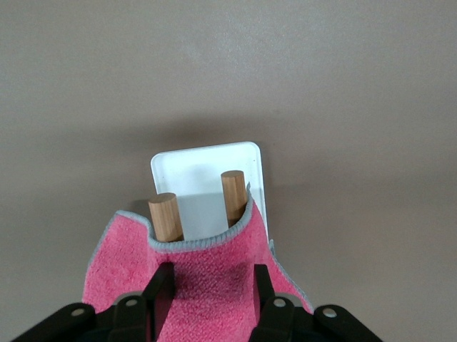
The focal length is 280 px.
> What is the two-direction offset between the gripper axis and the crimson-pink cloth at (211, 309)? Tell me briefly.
I'd say 0.0 cm to the left and 1.1 cm down.
